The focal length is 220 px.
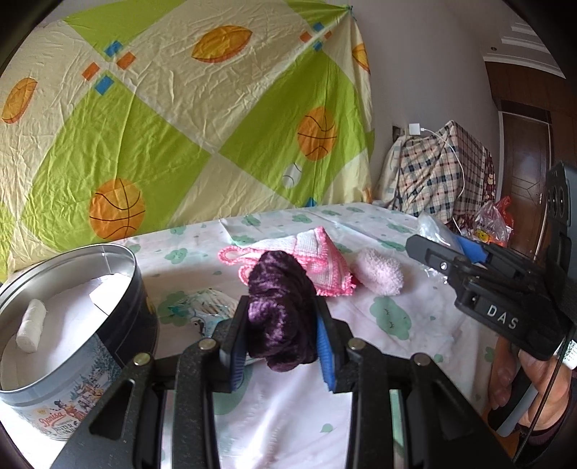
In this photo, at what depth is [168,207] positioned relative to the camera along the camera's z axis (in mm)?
463

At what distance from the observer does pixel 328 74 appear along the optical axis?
0.497 m

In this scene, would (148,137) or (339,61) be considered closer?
(148,137)

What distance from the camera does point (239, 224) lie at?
50.4cm

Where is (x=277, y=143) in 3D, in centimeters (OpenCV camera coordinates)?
(-1.3, -27.1, 53.3)

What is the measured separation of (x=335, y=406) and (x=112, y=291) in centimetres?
25.8

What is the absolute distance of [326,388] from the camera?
141 millimetres

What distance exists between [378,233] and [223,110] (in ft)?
1.446

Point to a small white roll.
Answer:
(31,330)

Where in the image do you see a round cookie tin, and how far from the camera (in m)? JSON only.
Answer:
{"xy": [119, 310], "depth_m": 0.127}

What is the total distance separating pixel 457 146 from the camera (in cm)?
60.0

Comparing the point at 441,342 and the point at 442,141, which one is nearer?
the point at 441,342

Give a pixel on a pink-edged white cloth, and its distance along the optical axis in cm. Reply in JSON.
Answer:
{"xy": [325, 263], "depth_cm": 20.2}

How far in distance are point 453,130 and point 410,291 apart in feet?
2.688

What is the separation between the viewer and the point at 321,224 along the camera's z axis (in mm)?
497

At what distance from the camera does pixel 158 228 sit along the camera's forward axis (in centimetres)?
47.3

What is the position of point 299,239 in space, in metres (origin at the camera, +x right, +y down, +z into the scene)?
(0.019, -0.008, 0.229)

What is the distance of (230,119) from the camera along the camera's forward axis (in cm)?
43.6

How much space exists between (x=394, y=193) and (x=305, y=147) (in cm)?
37.6
